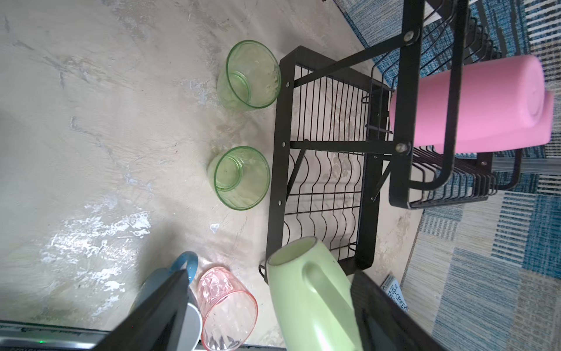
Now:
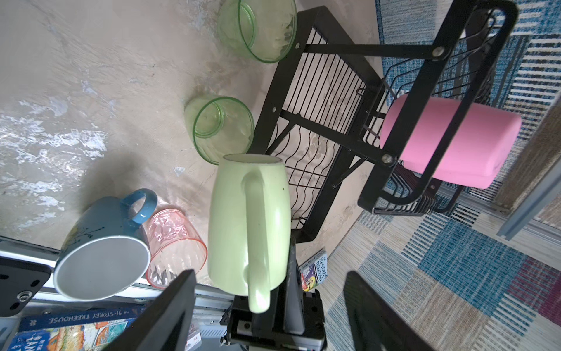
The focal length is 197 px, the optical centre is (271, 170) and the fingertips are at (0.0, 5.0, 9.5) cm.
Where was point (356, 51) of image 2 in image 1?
[338, 66]
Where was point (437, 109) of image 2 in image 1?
[432, 85]
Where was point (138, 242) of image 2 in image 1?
[188, 306]
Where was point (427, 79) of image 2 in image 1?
[410, 64]
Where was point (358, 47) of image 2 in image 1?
[338, 63]
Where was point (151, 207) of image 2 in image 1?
[194, 268]
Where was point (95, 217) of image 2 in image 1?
[150, 291]
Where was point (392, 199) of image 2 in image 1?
[423, 185]
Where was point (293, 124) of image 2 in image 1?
[304, 150]
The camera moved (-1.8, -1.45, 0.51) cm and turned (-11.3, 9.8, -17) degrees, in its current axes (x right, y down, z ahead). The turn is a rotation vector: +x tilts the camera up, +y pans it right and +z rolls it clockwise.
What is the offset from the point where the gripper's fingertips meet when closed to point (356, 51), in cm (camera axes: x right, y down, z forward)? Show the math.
Same point in image 1: (338, 66)
Lens distortion: small, but non-square pixels can throw off triangulation
Depth by eye ≈ 23.4 cm
Right of the camera ≈ 10.2 cm
Down from the camera ≈ -13.4 cm
From the fingertips = (right, down, depth) - fingertips = (10.2, -13.4, 23.4) - (0.0, 5.0, 9.5) = (10.2, -18.4, 13.9) cm
Is that point where the fingertips would close? no
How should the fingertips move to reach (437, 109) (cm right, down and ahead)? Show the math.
Same point in image 1: (432, 85)
Lens distortion: small, but non-square pixels can throw off triangulation
Depth by eye ≈ 21.3 cm
Right of the camera ≈ 18.2 cm
Down from the camera ≈ -6.2 cm
From the fingertips = (right, down, depth) - fingertips = (18.2, -6.2, 21.3) - (0.0, 5.0, 9.5) = (18.2, -11.2, 11.8) cm
Is that point where the fingertips would close? no
